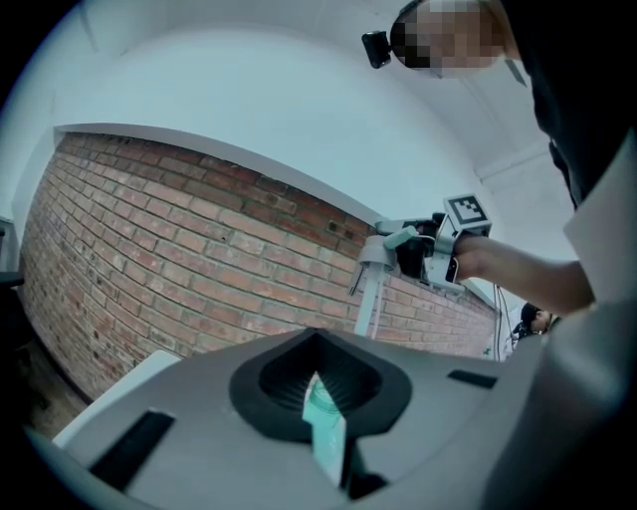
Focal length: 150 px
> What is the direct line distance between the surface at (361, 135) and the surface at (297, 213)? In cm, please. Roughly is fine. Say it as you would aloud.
forty-one centimetres
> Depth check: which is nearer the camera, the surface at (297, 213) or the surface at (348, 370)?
the surface at (348, 370)
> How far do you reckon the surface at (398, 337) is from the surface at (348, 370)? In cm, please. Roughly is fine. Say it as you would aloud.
seventy-five centimetres
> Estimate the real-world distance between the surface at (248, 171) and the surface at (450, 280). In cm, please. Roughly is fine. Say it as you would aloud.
sixty-four centimetres
